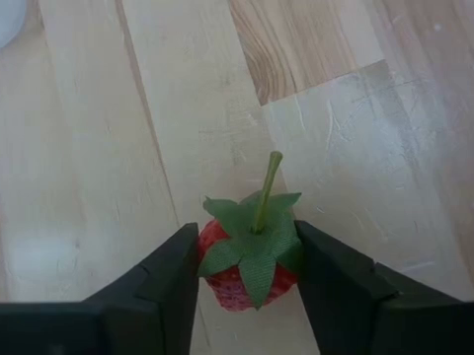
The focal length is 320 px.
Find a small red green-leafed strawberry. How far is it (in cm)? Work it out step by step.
Position in the image: (250, 246)
Opposite edges: (200, 233), (295, 230)
Size in pixels = sqrt((295 - 200)**2 + (233 - 230)**2) = 95 px
Real size ~ 2.8 cm
Depth = focal length * real size / size in pixels = 320 * 2.8 / 95 = 9.4 cm
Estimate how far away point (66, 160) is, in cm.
14.5
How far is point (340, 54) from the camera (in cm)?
11.0
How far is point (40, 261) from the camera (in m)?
0.146
